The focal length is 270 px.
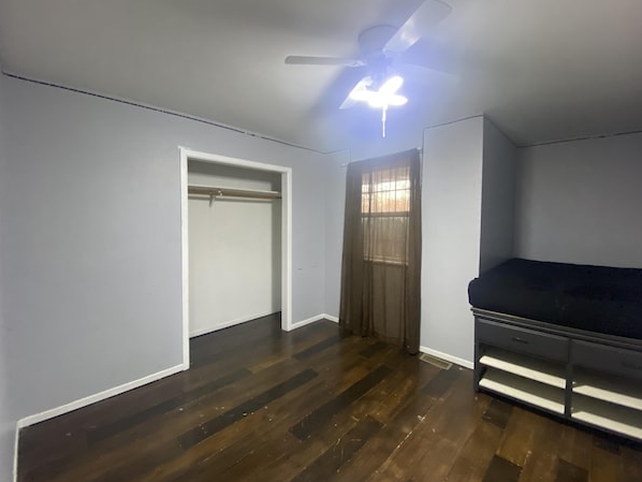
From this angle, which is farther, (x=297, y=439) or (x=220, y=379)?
(x=220, y=379)

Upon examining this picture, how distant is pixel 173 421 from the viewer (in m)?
1.93

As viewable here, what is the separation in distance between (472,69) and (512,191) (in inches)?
83.4

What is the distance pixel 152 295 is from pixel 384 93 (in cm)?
241

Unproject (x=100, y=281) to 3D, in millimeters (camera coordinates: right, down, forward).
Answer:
(-1690, 309, 2069)

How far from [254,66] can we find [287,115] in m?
0.78

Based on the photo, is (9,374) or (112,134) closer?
(9,374)

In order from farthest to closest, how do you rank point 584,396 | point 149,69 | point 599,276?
point 599,276, point 584,396, point 149,69

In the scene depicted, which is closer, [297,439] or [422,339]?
[297,439]

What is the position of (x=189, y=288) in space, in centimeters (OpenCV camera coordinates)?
(-158, 56, 325)

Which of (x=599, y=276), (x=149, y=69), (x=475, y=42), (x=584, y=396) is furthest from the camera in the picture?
(x=599, y=276)

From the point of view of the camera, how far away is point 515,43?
55.5 inches

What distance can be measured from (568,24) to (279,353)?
3166 mm

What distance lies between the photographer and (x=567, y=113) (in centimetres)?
229

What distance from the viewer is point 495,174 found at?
2729mm

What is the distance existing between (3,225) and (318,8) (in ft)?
7.28

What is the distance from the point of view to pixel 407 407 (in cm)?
210

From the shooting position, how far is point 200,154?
255 cm

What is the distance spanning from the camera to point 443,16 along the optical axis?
1.05 metres

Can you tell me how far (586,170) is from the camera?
9.61 ft

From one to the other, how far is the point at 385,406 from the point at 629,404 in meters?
1.50

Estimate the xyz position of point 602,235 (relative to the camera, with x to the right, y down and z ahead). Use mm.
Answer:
(2955, -62, 2871)

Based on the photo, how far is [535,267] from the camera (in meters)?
2.75
